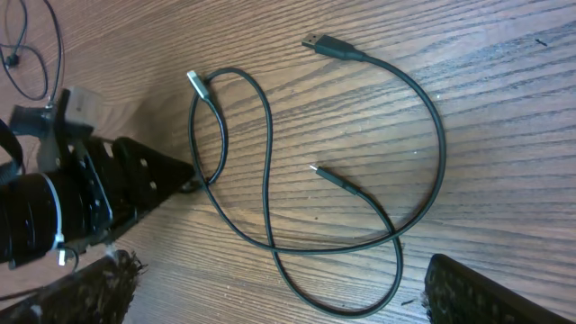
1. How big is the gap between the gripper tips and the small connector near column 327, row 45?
About 17.7 cm.
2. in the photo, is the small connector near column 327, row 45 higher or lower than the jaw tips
Higher.
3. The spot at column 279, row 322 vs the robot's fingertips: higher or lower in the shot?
Lower.
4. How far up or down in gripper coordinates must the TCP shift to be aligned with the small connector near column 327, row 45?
Up 5.9 cm.
